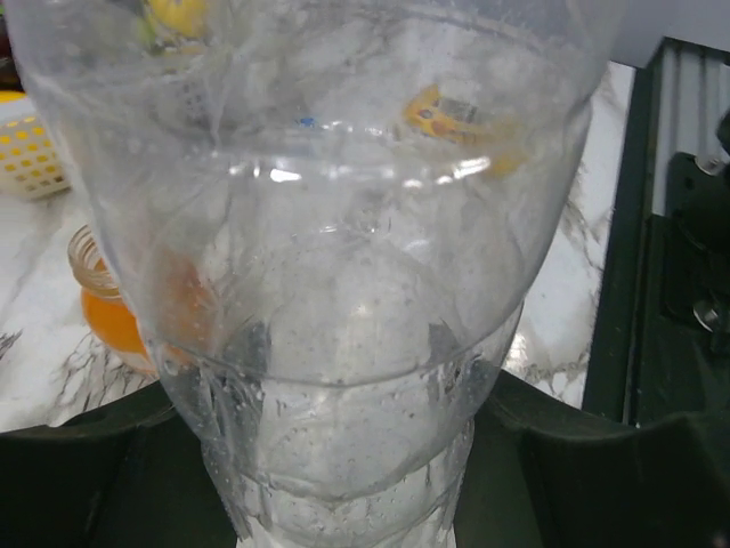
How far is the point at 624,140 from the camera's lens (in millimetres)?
462

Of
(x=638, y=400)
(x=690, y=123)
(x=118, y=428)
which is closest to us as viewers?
(x=118, y=428)

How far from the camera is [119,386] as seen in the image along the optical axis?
0.292 meters

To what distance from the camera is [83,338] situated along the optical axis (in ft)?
1.010

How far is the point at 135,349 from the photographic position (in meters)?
0.244

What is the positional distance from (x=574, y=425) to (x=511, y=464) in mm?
13

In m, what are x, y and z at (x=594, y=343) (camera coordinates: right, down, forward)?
(0.171, 0.048, 0.334)

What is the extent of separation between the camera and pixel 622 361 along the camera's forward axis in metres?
0.330

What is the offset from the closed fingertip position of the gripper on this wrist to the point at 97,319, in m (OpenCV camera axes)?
(-0.135, 0.002, 0.082)

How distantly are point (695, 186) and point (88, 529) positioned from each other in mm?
513

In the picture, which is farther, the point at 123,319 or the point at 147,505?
the point at 123,319

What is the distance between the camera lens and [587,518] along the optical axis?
0.163ft

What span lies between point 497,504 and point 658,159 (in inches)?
19.35

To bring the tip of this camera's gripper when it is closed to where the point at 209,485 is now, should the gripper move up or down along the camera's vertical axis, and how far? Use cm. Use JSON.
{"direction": "down", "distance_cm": 2.7}

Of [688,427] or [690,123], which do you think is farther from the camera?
[690,123]

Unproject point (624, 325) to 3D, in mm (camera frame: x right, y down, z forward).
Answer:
(200, 36, 346)

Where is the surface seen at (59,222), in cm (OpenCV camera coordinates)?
(-24.9, -4.6, 35.8)

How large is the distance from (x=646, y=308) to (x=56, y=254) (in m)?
0.465

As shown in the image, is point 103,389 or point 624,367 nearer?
point 103,389

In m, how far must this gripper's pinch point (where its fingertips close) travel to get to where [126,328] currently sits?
0.147

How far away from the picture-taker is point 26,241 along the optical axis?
0.346 meters

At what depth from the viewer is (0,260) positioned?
336 mm

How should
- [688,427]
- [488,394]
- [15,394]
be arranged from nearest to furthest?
[688,427] → [488,394] → [15,394]

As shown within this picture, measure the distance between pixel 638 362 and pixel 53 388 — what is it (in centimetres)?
40.9

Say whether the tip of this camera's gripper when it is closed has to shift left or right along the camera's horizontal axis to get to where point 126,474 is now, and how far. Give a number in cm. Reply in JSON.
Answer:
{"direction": "left", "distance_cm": 2.7}

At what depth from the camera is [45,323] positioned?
31.1 centimetres

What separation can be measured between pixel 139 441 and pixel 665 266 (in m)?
0.418
